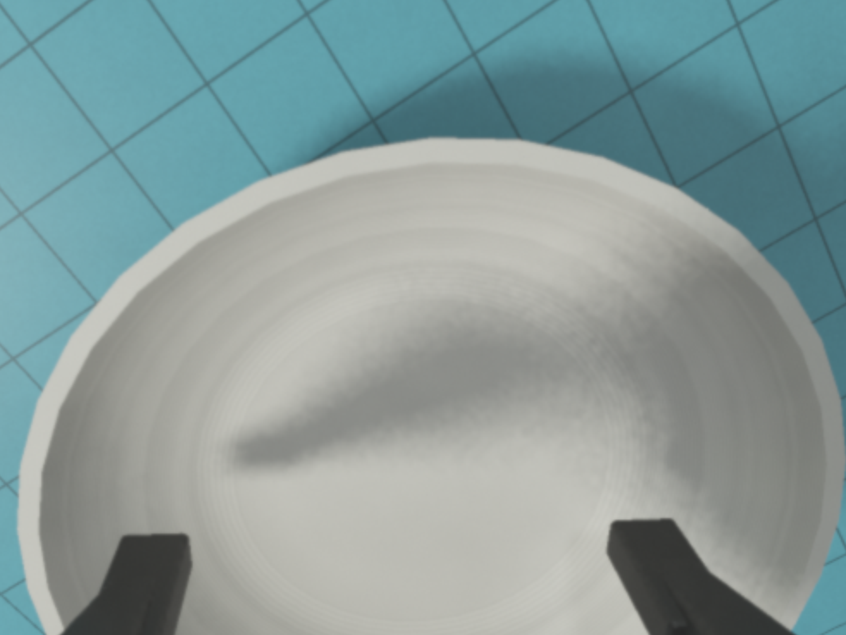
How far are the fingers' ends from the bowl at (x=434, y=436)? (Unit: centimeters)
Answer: 2.2
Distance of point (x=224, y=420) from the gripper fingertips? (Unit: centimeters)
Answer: 3.7
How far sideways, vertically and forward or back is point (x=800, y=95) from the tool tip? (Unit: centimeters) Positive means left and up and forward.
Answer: -6.6, 6.7, 2.5
